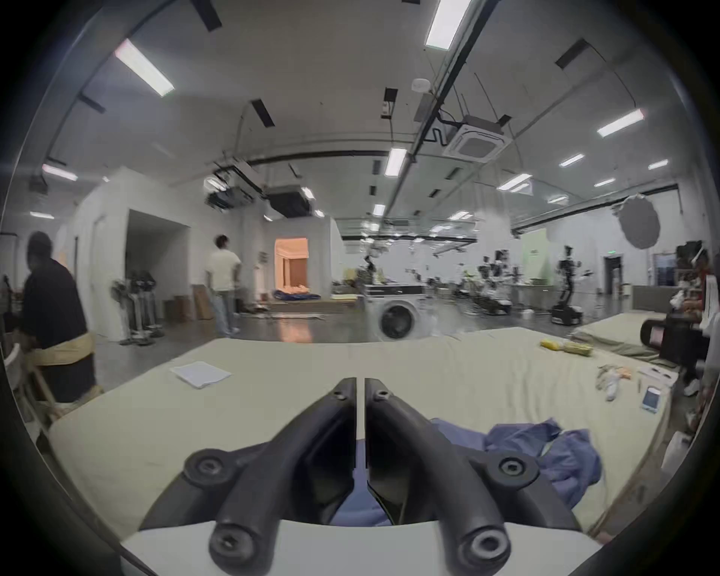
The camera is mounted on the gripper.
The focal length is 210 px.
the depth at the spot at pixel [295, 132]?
4955 mm

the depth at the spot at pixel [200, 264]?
4487 mm

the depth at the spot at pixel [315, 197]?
9320 mm

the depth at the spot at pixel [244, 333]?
3521 mm

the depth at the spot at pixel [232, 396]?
507 mm

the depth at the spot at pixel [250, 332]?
3579 mm

